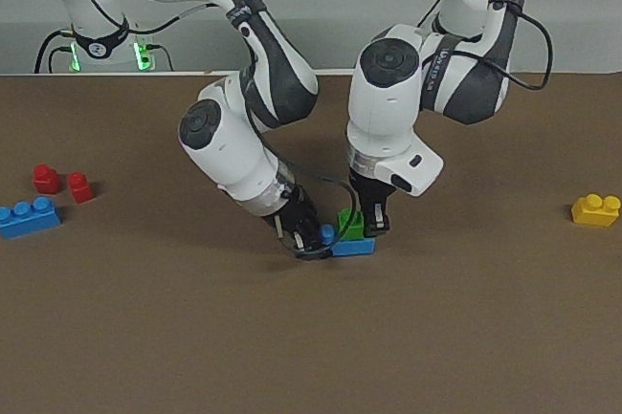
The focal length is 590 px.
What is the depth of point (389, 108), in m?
0.691
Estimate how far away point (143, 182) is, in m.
1.073
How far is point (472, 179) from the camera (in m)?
1.090
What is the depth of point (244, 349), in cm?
89.8
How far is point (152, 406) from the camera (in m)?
0.845
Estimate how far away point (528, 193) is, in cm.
107.0
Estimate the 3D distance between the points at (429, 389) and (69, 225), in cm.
64.9
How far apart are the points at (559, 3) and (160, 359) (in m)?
1.717
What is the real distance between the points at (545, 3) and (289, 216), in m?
1.482
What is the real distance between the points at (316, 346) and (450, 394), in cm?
20.7
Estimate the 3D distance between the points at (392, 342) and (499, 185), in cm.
37.2
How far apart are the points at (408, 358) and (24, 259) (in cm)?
64.1
